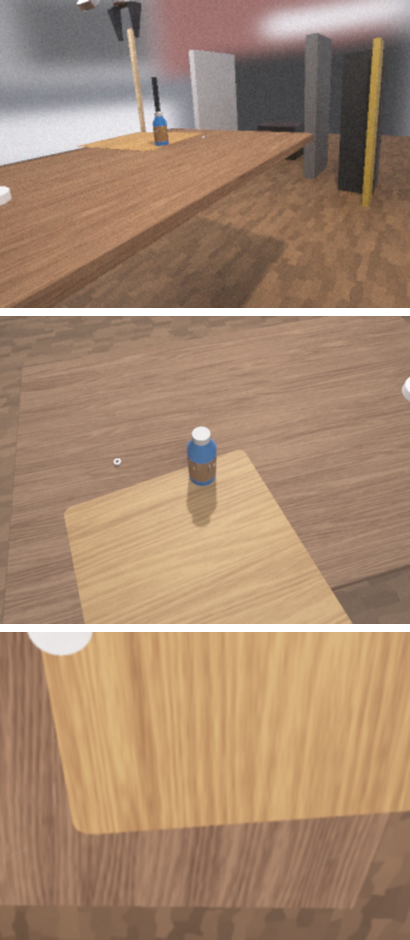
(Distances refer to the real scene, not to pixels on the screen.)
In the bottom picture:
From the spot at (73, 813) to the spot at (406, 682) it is 26.5 cm.
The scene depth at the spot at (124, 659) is 51.3 cm.
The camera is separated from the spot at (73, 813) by 60.4 cm.
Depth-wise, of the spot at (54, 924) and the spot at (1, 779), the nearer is the spot at (1, 779).
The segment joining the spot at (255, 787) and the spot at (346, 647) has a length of 13.4 cm.
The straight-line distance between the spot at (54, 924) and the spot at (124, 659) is 146.9 cm.
